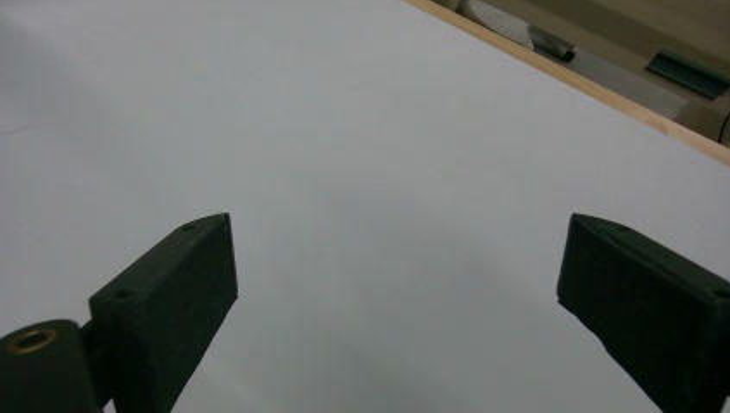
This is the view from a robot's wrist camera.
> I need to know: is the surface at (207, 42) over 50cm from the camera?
no
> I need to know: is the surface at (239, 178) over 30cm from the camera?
no
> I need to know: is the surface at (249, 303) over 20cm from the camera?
no
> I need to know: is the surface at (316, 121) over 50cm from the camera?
no
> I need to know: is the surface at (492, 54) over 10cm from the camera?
yes
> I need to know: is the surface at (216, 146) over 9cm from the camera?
yes
